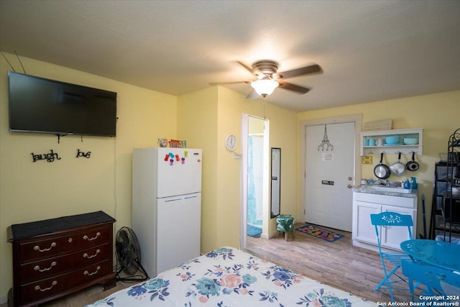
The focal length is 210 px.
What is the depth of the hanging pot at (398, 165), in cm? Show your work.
Edges: (399, 152), (399, 175)
True size ≈ 38.2 cm
Apparent size = 175 - 152 = 23 px
Distance from the camera = focal length * true size / apparent size = 210 * 38.2 / 23 = 348.8 cm
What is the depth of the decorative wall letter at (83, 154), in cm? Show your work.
Edges: (76, 153), (90, 156)
True size ≈ 17.9 cm
Apparent size = sqrt((90 - 76)^2 + (156 - 153)^2) = 14 px
Distance from the camera = focal length * true size / apparent size = 210 * 17.9 / 14 = 268.5 cm
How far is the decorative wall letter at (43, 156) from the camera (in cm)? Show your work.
Edges: (32, 159), (58, 154)
True size ≈ 28.9 cm
Apparent size = sqrt((58 - 32)^2 + (159 - 154)^2) = 26 px
Distance from the camera = focal length * true size / apparent size = 210 * 28.9 / 26 = 233.4 cm
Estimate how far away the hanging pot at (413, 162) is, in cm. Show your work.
Edges: (412, 152), (412, 171)
True size ≈ 31.1 cm
Apparent size = 171 - 152 = 19 px
Distance from the camera = focal length * true size / apparent size = 210 * 31.1 / 19 = 343.7 cm
